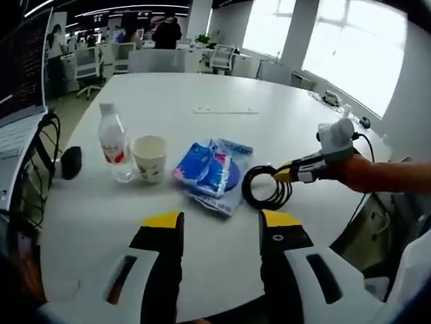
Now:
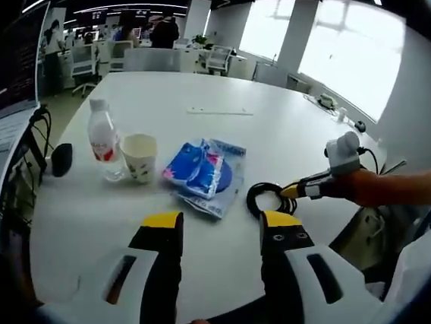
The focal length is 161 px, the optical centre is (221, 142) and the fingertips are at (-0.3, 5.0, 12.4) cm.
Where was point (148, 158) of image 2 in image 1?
[158, 159]
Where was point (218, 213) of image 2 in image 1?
[227, 211]
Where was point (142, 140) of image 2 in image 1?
[152, 141]
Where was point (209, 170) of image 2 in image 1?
[217, 169]
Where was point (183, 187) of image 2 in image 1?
[193, 186]
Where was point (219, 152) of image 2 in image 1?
[227, 151]
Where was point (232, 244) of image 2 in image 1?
[241, 241]
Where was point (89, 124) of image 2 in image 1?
[99, 127]
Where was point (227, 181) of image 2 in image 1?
[235, 180]
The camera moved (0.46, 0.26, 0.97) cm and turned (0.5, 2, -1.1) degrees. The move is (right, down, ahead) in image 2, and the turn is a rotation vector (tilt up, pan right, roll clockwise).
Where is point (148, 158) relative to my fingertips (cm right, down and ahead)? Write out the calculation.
In image 1: (158, 159)
Lens distortion: small
Corrected for the turn = (158, 159) rotated by (-0.5, -2, 1.1) degrees = (151, 159)
Parallax in x = 151 - 148 = 3 px, too small to triangulate
Estimated depth: about 25.1 cm
Right of the camera: about -12.5 cm
Down from the camera: about 2.7 cm
From the fingertips = (right, down, depth) - fingertips = (-12.5, 2.7, 25.1) - (-0.3, 5.0, 12.4) = (-12.2, -2.3, 12.7) cm
Would closing now pinch that exact spot? no
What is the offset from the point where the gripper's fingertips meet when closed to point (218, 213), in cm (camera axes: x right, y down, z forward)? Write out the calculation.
In image 1: (227, 211)
Lens distortion: small
Corrected for the turn = (227, 211) rotated by (-0.5, -2, 1.1) degrees = (220, 213)
Parallax in x = 220 - 218 = 2 px, too small to triangulate
Estimated depth: about 26.1 cm
Right of the camera: about -0.6 cm
Down from the camera: about 12.4 cm
From the fingertips = (right, down, depth) - fingertips = (-0.6, 12.4, 26.1) - (-0.3, 5.0, 12.4) = (-0.3, 7.4, 13.7) cm
Would closing now pinch that exact spot? no
